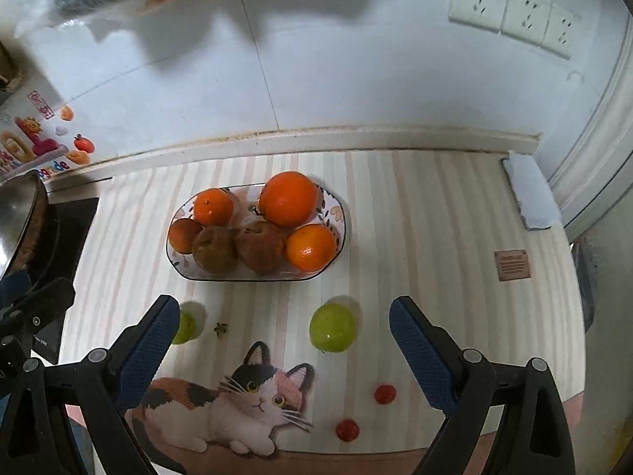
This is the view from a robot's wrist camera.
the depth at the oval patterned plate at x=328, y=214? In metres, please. 0.39 metres
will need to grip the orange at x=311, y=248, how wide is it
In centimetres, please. 6 centimetres
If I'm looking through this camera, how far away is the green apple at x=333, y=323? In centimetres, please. 29 centimetres
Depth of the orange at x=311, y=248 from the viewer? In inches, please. 13 inches
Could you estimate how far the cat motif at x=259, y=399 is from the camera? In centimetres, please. 30 centimetres
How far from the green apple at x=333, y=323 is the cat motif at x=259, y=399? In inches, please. 6 inches
